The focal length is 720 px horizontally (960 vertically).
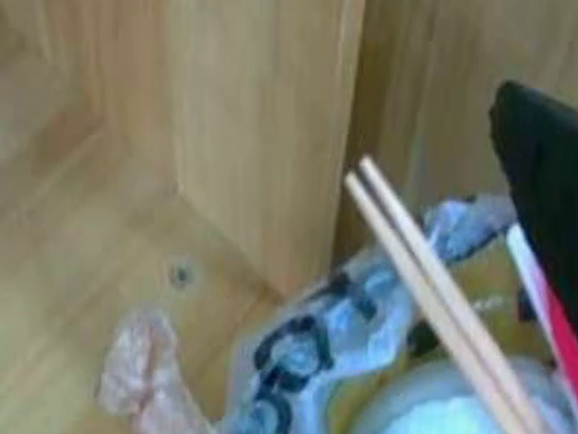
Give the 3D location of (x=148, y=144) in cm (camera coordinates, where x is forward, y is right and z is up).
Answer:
(46.5, -9.3, 3.6)

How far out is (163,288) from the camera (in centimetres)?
43.2

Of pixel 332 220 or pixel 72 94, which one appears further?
pixel 72 94

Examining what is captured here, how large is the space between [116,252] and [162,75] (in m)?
0.089

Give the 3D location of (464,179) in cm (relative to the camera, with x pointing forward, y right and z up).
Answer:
(43.9, 9.8, 1.8)

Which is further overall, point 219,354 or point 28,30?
point 28,30

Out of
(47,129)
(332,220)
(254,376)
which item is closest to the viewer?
(254,376)

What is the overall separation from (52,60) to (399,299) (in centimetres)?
35.0

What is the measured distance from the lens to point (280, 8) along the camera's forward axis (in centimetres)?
32.7

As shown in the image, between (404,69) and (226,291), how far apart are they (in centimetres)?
14.3

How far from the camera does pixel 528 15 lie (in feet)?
1.188

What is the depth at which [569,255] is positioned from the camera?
112 mm

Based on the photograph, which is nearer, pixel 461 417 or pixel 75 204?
pixel 461 417

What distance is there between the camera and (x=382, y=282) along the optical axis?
0.247 metres

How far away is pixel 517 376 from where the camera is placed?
0.246 metres

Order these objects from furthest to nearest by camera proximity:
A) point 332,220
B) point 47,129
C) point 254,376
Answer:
point 47,129 > point 332,220 > point 254,376

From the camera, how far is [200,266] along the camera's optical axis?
1.444 ft

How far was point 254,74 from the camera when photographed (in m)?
0.360

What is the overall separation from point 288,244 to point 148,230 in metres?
0.097

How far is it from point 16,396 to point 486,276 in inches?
10.40

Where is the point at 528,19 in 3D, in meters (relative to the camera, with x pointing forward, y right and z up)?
(0.363, 0.112, 0.072)

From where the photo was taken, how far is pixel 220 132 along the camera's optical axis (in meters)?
0.405
